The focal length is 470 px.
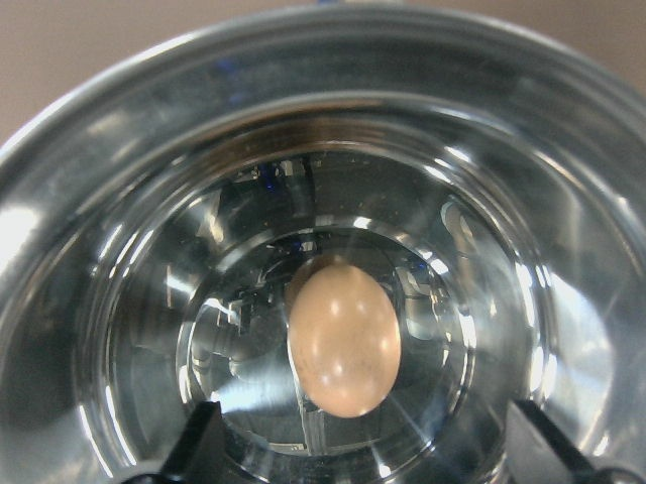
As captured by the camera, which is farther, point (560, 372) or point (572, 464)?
point (560, 372)

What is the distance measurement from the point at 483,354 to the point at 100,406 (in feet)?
0.499

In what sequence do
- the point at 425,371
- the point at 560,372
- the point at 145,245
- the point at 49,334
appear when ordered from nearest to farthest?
the point at 49,334
the point at 145,245
the point at 560,372
the point at 425,371

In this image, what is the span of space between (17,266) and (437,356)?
0.163 metres

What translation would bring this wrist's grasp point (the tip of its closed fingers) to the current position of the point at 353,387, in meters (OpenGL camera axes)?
(-0.003, 0.007, -0.003)

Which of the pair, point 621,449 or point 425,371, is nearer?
point 621,449

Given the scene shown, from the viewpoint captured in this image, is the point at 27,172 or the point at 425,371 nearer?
the point at 27,172

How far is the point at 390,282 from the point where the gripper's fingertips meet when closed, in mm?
55

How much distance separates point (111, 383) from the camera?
0.534ft

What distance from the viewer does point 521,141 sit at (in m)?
0.131

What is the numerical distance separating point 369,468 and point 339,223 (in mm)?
113

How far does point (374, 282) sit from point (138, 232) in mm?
87

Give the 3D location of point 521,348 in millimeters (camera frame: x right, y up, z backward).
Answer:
(80, -45, -194)

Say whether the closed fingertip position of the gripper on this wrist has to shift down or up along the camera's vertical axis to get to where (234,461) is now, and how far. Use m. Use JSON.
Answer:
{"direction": "down", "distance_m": 0.036}

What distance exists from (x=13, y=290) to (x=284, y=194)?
0.093m

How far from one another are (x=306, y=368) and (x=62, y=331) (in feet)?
0.257

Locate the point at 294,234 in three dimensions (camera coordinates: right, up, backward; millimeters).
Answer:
(-13, 3, -186)

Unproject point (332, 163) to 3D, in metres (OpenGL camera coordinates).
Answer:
(0.002, 0.028, -0.170)

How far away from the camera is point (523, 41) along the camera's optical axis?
0.109 metres

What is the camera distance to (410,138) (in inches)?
6.07

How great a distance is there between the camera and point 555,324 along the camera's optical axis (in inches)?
7.17

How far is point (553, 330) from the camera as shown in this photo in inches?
7.22

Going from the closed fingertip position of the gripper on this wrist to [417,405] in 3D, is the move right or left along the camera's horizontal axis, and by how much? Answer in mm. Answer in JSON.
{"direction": "right", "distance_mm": 29}

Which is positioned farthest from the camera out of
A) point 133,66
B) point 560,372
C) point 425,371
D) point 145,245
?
point 425,371

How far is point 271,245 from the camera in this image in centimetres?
18.6

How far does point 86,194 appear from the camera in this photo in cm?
11.0

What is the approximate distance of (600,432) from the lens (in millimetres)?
171
